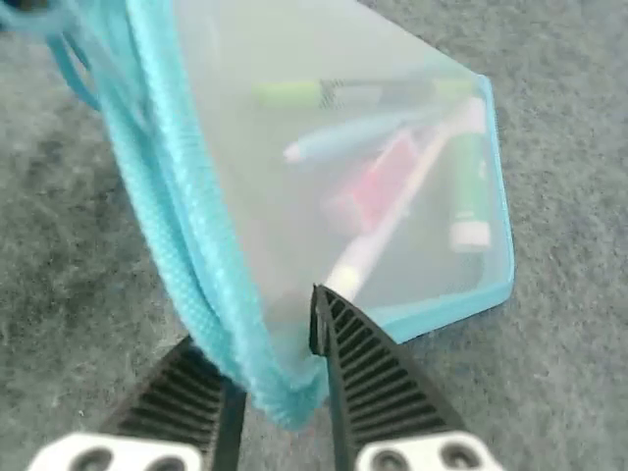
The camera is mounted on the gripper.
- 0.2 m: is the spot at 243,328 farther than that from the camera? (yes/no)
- No.
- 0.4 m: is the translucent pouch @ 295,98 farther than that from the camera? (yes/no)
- No.
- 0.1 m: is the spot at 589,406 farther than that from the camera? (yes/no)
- Yes.
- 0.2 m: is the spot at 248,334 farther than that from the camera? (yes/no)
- No.
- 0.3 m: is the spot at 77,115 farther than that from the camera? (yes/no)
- No.
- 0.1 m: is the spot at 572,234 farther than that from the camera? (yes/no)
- Yes.
